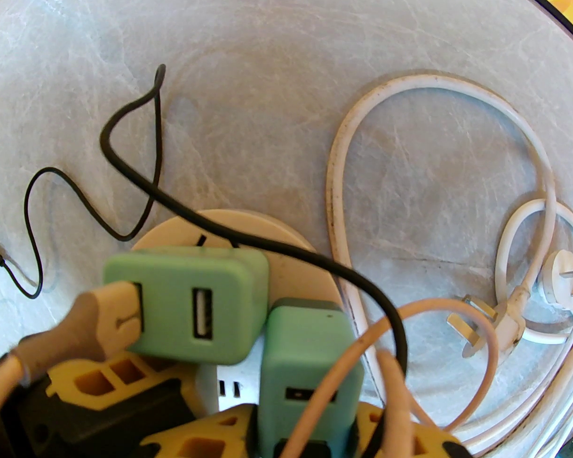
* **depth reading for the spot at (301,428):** 6 cm.
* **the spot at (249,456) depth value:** 7 cm.
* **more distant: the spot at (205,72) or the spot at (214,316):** The spot at (205,72).
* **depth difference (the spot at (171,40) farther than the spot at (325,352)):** 6 cm.
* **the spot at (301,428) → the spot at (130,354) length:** 5 cm.
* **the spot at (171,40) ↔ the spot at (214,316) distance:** 15 cm.
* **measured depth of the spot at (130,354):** 8 cm.
